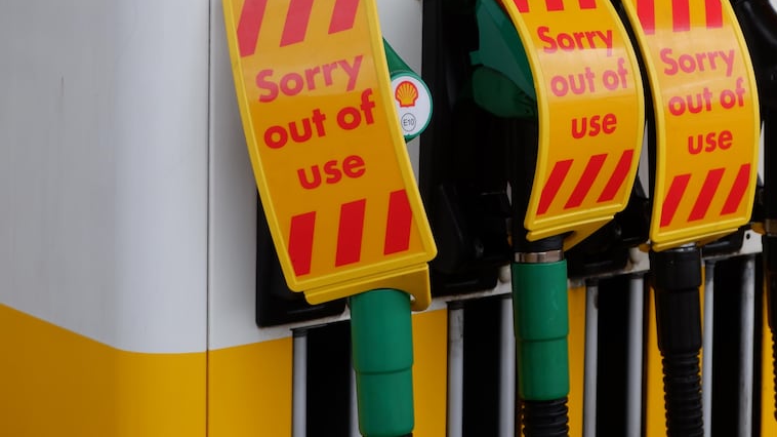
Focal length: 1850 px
Q: Give the true size of the green nozzle cover at <541, 329> along its longest axis. Answer in m. Answer in a sentence.
A: Based on the photo, the length of the green nozzle cover at <541, 329> is estimated at 0.1 metres.
Q: the green nozzle cover at <541, 329> broader than 0.059 metres
True or false?
A: false
Q: Camera distance of the yellow plastic tag at <327, 127>? Answer in m. Answer in a sentence.
A: Looking through the camera, the yellow plastic tag at <327, 127> is about 1.2 metres away.
